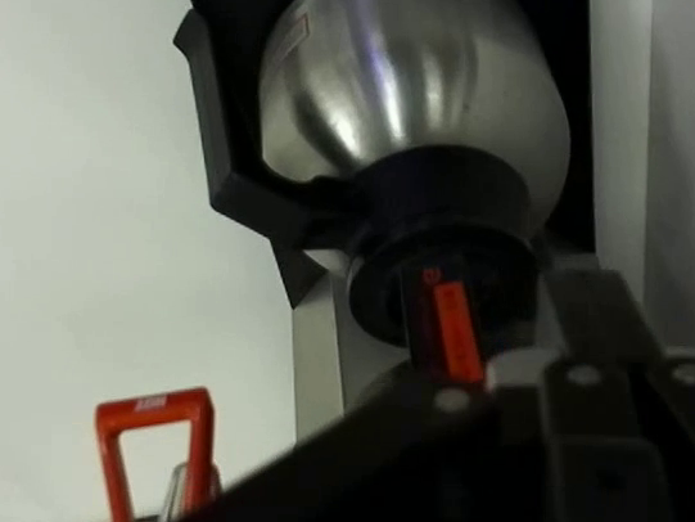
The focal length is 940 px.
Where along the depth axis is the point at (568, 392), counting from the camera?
Its depth is about 12.3 centimetres.
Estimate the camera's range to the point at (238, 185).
The camera is 40.1 centimetres from the point at (238, 185).
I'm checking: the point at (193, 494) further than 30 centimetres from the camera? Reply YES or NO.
NO
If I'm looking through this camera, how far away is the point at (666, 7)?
It's 51.9 centimetres away.
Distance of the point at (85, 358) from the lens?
The depth is 73.5 centimetres.
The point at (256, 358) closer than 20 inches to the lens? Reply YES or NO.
NO
